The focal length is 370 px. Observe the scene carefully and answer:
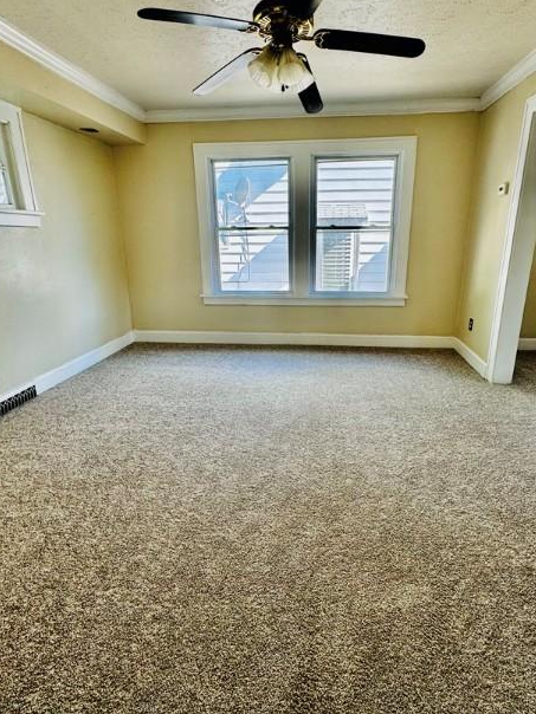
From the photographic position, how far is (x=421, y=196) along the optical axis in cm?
358

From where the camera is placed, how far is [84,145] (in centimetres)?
350

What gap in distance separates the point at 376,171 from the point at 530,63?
4.78 ft

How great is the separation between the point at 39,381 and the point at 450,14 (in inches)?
151

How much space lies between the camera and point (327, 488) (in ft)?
6.28

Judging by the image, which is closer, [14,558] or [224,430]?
[14,558]

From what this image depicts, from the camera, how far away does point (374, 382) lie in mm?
3163

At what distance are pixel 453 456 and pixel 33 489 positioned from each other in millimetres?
2298

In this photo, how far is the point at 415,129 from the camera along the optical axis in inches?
134

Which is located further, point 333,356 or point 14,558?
point 333,356

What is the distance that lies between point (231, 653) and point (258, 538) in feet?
1.49

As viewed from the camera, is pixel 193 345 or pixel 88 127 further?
pixel 193 345

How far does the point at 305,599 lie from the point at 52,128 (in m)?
3.82

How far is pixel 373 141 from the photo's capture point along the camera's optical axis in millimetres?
3486

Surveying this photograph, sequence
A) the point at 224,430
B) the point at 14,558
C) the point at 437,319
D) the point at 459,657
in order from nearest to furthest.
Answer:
the point at 459,657
the point at 14,558
the point at 224,430
the point at 437,319

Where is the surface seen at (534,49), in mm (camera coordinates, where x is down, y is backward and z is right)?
(-2085, -2252, 1804)

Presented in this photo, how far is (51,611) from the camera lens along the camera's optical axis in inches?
54.3

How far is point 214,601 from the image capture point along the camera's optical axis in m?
1.38

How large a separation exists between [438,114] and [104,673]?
4479 mm

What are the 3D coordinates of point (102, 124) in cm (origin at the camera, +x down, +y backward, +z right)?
(-202, -316, -142)

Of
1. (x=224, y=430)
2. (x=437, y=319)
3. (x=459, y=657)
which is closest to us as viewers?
(x=459, y=657)

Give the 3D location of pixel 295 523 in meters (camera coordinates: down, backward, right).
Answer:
(0.75, -1.71, 0.13)

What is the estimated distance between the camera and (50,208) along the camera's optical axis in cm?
317
